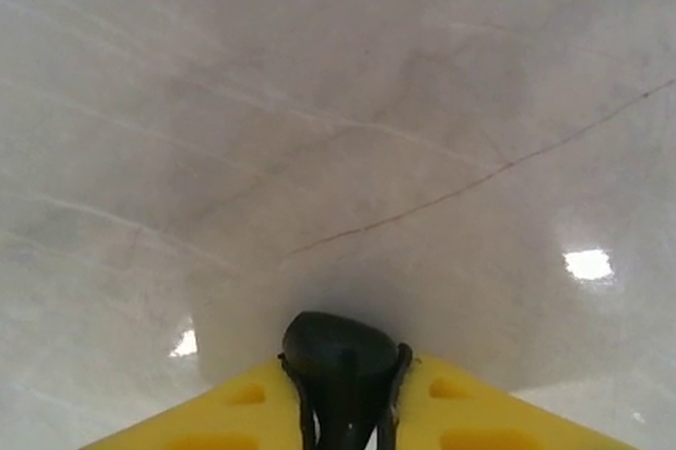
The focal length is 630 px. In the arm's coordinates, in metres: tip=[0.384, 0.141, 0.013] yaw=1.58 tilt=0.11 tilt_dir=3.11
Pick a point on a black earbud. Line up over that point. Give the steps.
Black earbud: pixel (341, 369)
Spot straight below the gripper: (347, 395)
Gap right in the picture ≈ -0.001 m
Gap up in the picture ≈ 0.012 m
Picture right, in the arm's axes = (cos(yaw), sin(yaw)) = (cos(1.58), sin(1.58)) = (-0.009, 1.000)
Picture up, in the arm's axes = (-sin(yaw), cos(yaw)) = (-1.000, -0.009)
Move = gap right · picture right + gap up · picture up = -0.001 · (-0.009, 1.000) + 0.012 · (-1.000, -0.009) = (-0.012, -0.001) m
Target = tip + move = (0.384, 0.141) + (-0.012, -0.001) = (0.372, 0.140) m
Distance to move = √((-0.012)² + (-0.001)²) = 0.012 m
Already lined up (within 0.02 m)? 0.012 < 0.02, so yes
